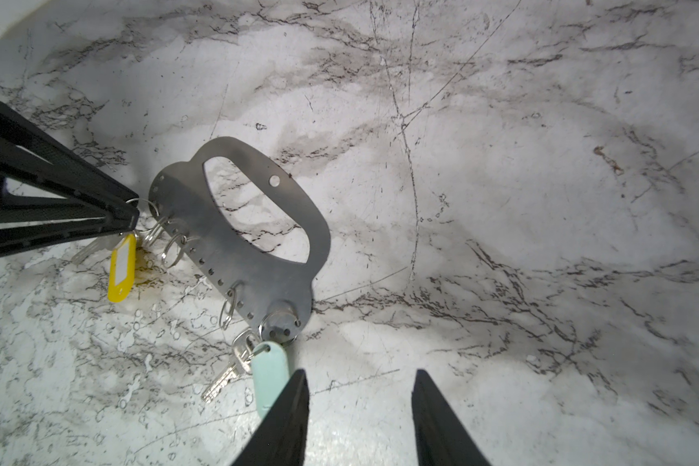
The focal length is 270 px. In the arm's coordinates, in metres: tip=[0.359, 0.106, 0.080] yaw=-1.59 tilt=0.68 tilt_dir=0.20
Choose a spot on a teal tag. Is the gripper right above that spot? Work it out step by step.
Teal tag: at (269, 356)
Going straight down, the gripper lands at: (379, 345)
Gap right in the image ~ -0.066 m
Gap up in the image ~ -0.006 m
Image right, in the arm's axes = (cos(yaw), sin(yaw)) = (cos(-1.59), sin(-1.59)) = (-0.019, -1.000)
Image up, in the arm's axes = (-sin(yaw), cos(yaw)) = (1.000, -0.019)
Move = gap right * image right + gap up * image up = -0.066 * (-0.019, -1.000) + (-0.006) * (1.000, -0.019) = (-0.005, 0.066) m
Goal = tip + move = (0.359, 0.106) + (-0.005, 0.066) = (0.354, 0.172) m
Length of the move = sqrt((-0.005)**2 + 0.066**2) = 0.066 m
Lined up (within 0.02 m)? 0.066 >= 0.02, so no
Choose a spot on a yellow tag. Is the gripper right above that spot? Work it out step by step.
Yellow tag: at (122, 261)
Going straight down, the gripper lands at: (379, 345)
Gap right in the image ~ -0.177 m
Gap up in the image ~ 0.049 m
Image right, in the arm's axes = (cos(yaw), sin(yaw)) = (cos(-1.59), sin(-1.59)) = (-0.019, -1.000)
Image up, in the arm's axes = (-sin(yaw), cos(yaw)) = (1.000, -0.019)
Move = gap right * image right + gap up * image up = -0.177 * (-0.019, -1.000) + 0.049 * (1.000, -0.019) = (0.052, 0.176) m
Goal = tip + move = (0.359, 0.106) + (0.052, 0.176) = (0.411, 0.282) m
Length of the move = sqrt(0.052**2 + 0.176**2) = 0.184 m
Lined up (within 0.02 m)? 0.184 >= 0.02, so no
